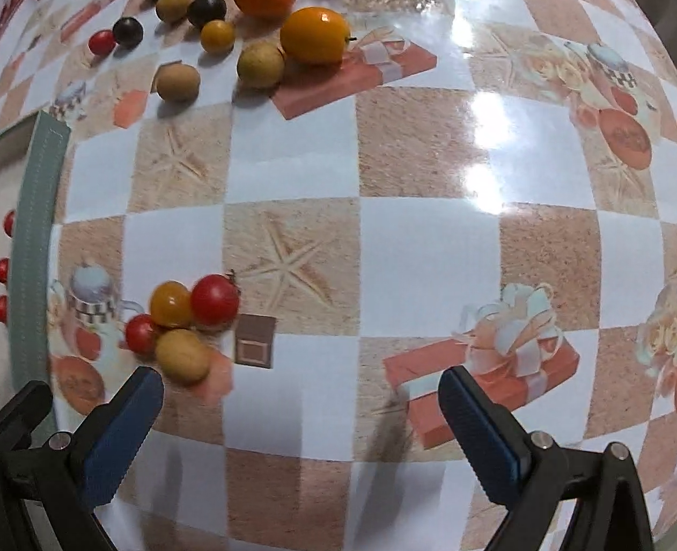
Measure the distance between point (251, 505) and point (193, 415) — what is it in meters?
0.061

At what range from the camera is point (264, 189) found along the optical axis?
155 mm

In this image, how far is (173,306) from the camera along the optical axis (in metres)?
0.138

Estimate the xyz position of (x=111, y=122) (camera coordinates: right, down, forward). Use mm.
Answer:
(-153, -107, 169)

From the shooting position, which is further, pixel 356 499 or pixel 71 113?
pixel 71 113

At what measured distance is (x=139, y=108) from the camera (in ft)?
0.548

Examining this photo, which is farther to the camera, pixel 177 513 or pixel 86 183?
pixel 86 183

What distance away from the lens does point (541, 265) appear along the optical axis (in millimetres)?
141

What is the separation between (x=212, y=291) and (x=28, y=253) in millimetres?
151

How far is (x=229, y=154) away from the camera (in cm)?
15.8

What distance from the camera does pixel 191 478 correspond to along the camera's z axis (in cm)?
15.0

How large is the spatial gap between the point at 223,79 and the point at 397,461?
22.9 cm

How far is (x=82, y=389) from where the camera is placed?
0.524ft

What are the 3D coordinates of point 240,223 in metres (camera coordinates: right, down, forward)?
(-0.047, -0.025, 0.155)

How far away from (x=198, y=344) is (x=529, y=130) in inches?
7.95

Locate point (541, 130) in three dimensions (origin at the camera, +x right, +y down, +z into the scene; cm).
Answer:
(11.4, -7.8, 14.4)

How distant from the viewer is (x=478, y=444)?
0.261 feet

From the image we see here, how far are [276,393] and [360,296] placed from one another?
61 millimetres

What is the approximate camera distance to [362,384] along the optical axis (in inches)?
5.74

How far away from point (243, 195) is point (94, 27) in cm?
27.5

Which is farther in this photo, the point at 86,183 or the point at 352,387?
the point at 86,183
